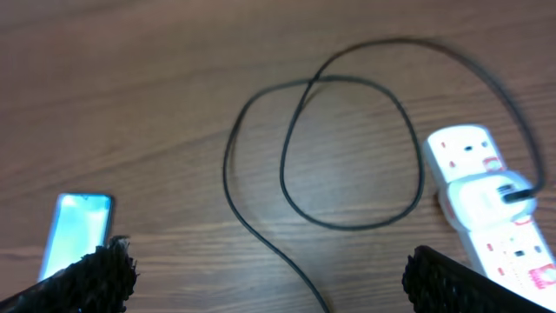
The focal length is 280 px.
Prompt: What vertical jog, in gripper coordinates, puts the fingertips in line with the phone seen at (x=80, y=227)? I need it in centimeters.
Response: Down by 15.9 cm.

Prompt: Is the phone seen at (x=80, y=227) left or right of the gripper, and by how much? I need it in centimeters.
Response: Left by 25.0 cm.

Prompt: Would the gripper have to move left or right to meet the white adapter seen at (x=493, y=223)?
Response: Right.

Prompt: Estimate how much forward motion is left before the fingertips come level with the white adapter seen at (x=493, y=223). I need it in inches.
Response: 5.1 in.

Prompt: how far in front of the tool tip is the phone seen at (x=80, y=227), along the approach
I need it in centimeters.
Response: 21.1 cm.

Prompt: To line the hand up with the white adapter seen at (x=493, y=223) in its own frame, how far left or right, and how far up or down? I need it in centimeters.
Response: Right by 19.1 cm; down by 8.5 cm.

